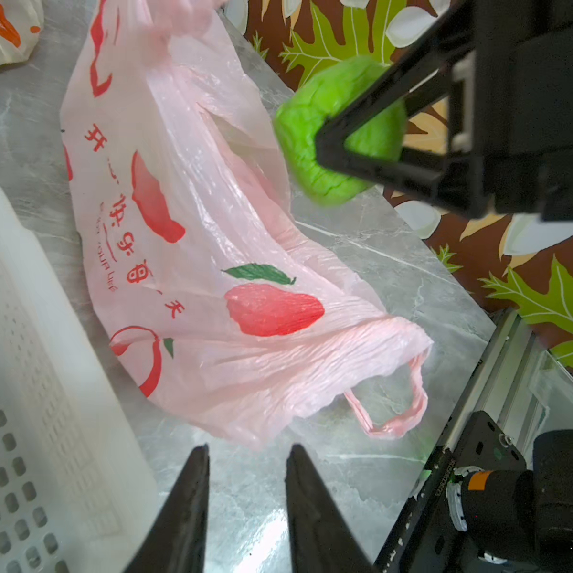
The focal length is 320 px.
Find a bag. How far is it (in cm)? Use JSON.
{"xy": [247, 327], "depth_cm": 17.5}
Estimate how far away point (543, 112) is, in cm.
8.5
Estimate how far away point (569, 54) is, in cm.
7.8
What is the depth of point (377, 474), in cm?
29.4
